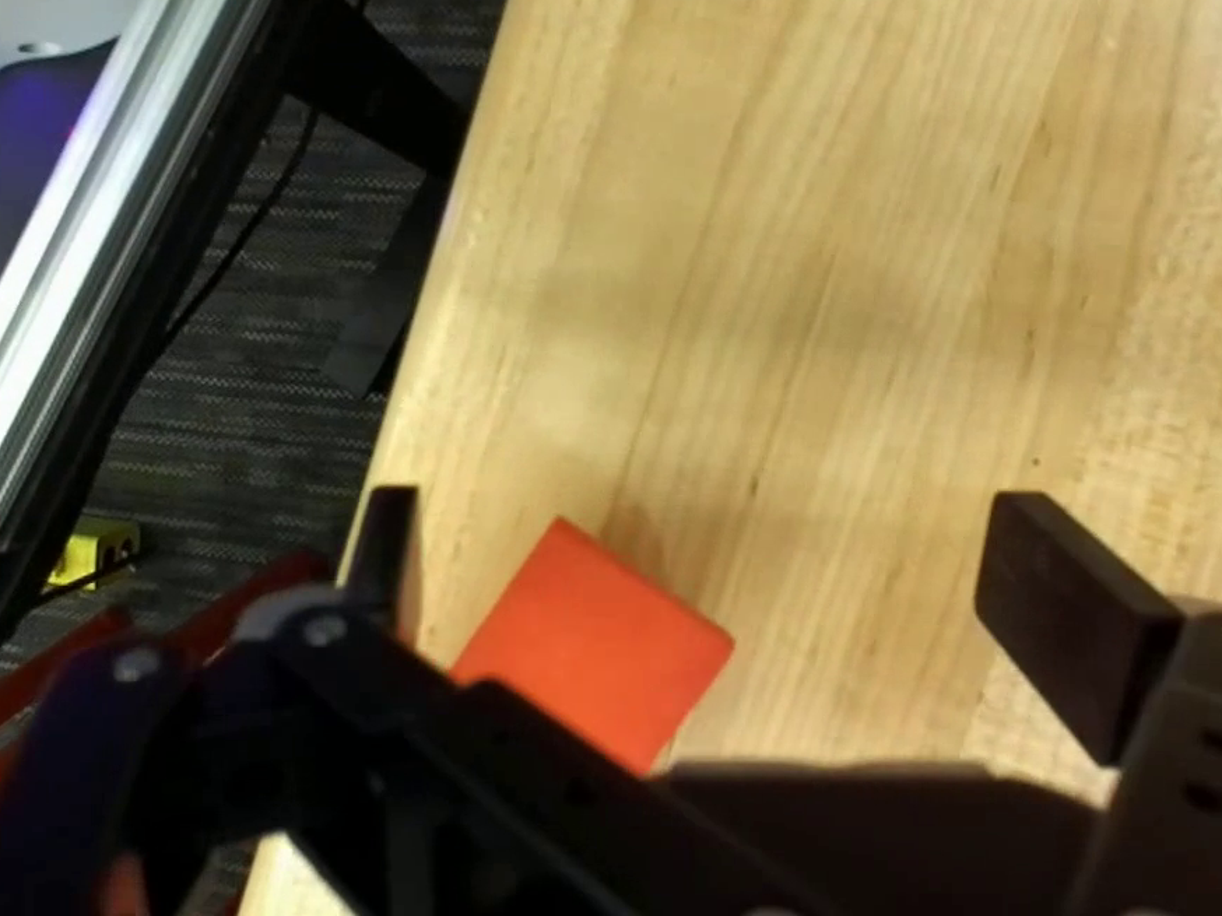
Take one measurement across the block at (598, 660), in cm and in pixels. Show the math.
Physical span ≈ 3.7 cm
Endpoints: (502, 593), (684, 720)
Span in the image = √((684 - 502)² + (720 - 593)²) = 222 px
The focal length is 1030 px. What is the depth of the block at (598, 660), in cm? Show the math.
Distance = focal length × physical span / span in the image = 1030 × 3.7 / 222 = 17.2 cm
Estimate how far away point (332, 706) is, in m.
0.101
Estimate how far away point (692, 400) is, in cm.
20.9
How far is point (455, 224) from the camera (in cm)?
21.7
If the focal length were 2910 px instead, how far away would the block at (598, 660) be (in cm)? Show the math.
Distance = focal length × physical span / span in the image = 2910 × 3.7 / 222 = 48.5 cm
